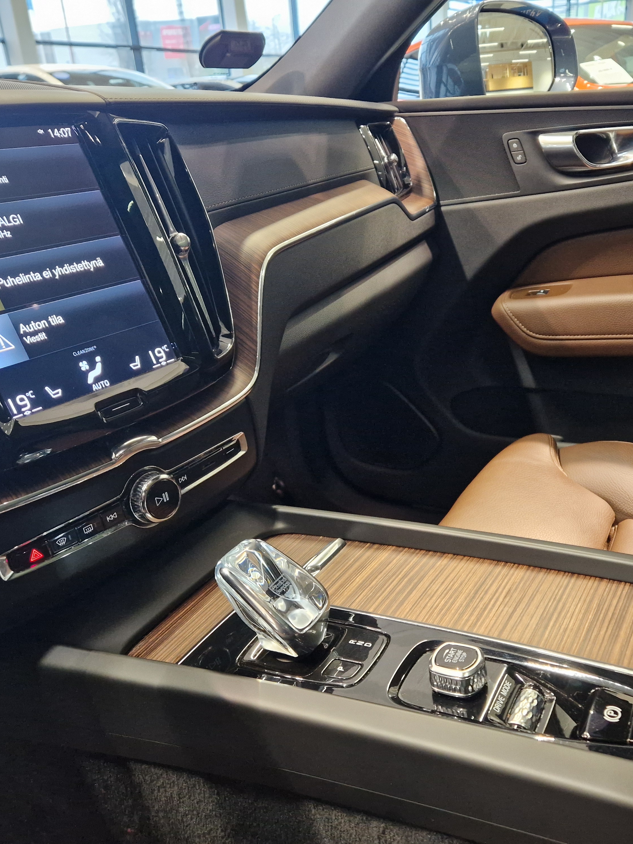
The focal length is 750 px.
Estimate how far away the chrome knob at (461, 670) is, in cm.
42.4
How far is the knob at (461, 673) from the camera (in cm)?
42.4
